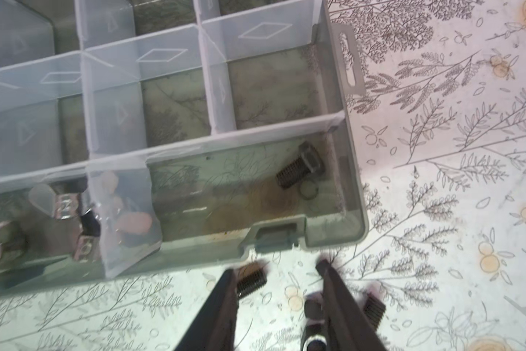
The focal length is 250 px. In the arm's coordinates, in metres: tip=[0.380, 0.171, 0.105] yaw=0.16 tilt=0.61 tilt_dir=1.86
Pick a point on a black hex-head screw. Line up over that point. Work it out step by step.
Black hex-head screw: pixel (307, 165)
Going straight down, the gripper lands at: (284, 250)
Offset right in the image ≈ 0.015 m
Offset up in the image ≈ 0.046 m
Image right, in the arm's axes = (cos(yaw), sin(yaw)) = (cos(0.16), sin(0.16)) = (0.987, 0.159)
Image up, in the arm's axes = (-sin(yaw), cos(yaw)) = (-0.159, 0.987)
Move = offset right × image right + offset up × image up = 0.015 × (0.987, 0.159) + 0.046 × (-0.159, 0.987) = (0.007, 0.048) m
Goal = tip + move = (0.380, 0.171) + (0.007, 0.048) = (0.387, 0.219) m
Length of the move = √(0.007² + 0.048²) = 0.049 m
Lined up already (within 0.02 m)? 0.049 ≥ 0.02, so no
